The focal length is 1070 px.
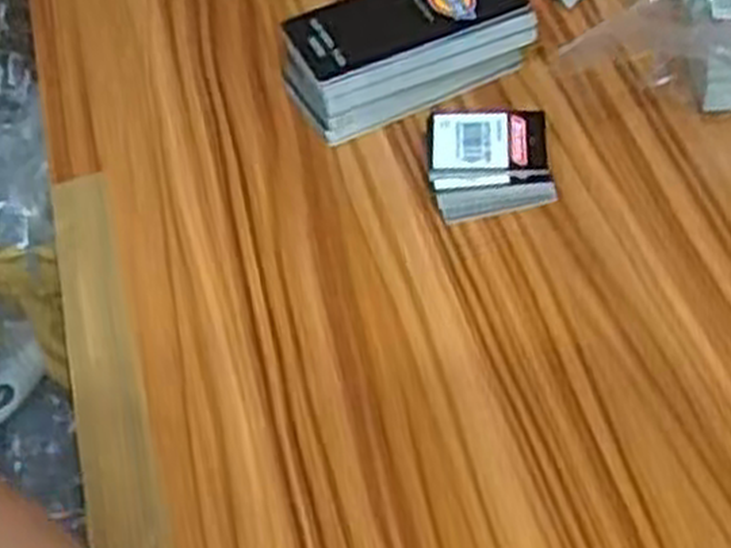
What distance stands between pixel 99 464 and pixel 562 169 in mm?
240

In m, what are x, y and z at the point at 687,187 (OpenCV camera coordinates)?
(0.148, -0.039, 0.496)

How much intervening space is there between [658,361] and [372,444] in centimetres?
11.9

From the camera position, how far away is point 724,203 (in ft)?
1.586

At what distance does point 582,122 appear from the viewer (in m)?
0.526

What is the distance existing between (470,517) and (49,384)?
11.20 inches

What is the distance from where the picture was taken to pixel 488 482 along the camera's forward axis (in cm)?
39.0

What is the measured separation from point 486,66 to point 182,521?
0.866ft

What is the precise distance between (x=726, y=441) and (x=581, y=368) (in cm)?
6.1

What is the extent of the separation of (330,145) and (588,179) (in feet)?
0.398

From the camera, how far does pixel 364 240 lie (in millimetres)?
475

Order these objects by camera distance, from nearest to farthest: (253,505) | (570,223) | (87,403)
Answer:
(253,505), (87,403), (570,223)

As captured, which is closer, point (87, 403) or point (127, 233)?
point (87, 403)

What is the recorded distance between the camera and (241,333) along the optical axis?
1.449 feet

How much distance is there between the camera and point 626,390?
1.364 ft

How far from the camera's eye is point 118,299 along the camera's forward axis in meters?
0.458

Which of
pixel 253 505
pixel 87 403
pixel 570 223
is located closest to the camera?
pixel 253 505

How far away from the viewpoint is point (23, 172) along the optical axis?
0.589 meters

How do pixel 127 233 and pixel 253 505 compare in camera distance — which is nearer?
pixel 253 505

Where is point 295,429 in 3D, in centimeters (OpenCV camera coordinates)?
(-2.7, 6.1, 41.0)

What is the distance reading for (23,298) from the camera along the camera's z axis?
1.745 ft

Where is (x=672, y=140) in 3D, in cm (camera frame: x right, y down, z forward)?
(14.5, -6.3, 51.2)
